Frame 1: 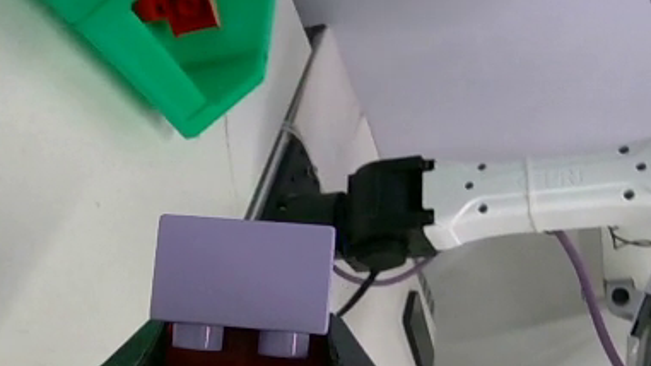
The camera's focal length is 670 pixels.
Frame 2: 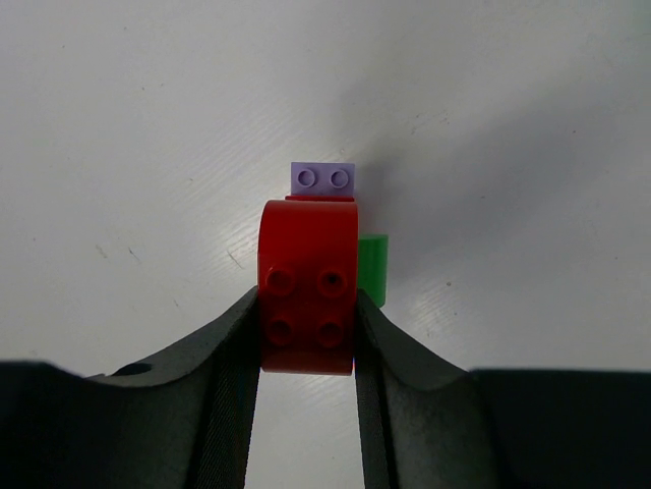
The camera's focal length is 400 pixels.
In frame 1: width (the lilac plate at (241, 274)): 0.02 metres.
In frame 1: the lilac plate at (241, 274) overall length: 0.03 metres.
